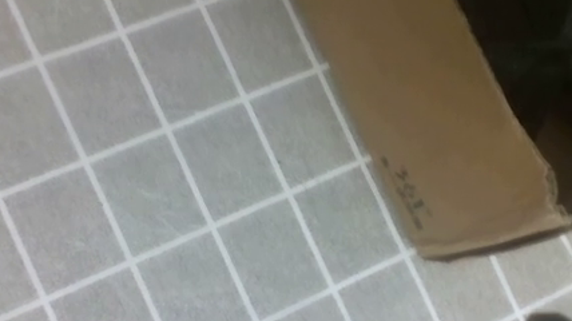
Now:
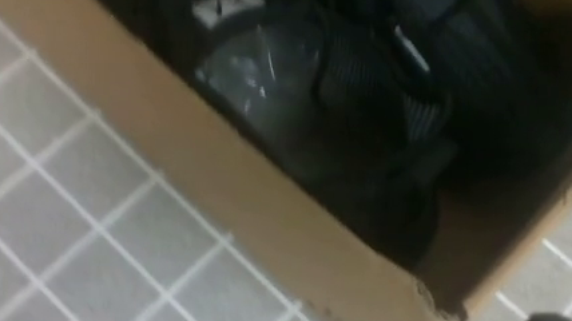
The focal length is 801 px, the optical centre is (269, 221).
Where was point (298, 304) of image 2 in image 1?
[367, 158]
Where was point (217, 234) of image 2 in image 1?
[313, 59]
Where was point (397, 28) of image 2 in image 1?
out of view
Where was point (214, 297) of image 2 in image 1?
[289, 119]
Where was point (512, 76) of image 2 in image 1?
out of view
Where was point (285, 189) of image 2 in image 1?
[451, 22]
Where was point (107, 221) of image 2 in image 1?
[210, 1]
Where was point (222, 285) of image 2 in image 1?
[301, 110]
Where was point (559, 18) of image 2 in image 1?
out of view
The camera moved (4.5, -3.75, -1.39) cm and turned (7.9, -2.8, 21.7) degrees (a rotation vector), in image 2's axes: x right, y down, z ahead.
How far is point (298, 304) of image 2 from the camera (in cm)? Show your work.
In image 1: (367, 158)
Lens distortion: small
With the camera's turn undone = (367, 158) rotated by (-7.9, 2.8, -21.7) degrees = (396, 227)
Parallax in x = 396 − 298 = 98 px
Pixels from centre = 396 − 269 = 127 px
Depth = (focal length × move right − pixels from centre × move ahead) ÷ parallax = (801 × 4.5 − 127 × (-1.39)) ÷ 98 = (3604.5 − (-176.53)) ÷ 98 = 3781.03 ÷ 98 = 38.6 cm
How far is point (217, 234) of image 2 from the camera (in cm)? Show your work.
In image 1: (313, 59)
Lens distortion: small
With the camera's turn undone = (313, 59) rotated by (-7.9, 2.8, -21.7) degrees = (309, 157)
Parallax in x = 309 − 217 = 92 px
Pixels from centre = 309 − 269 = 40 px
Depth = (focal length × move right − pixels from centre × move ahead) ÷ parallax = (801 × 4.5 − 40 × (-1.39)) ÷ 92 = (3604.5 − (-55.6)) ÷ 92 = 3660.1 ÷ 92 = 39.8 cm
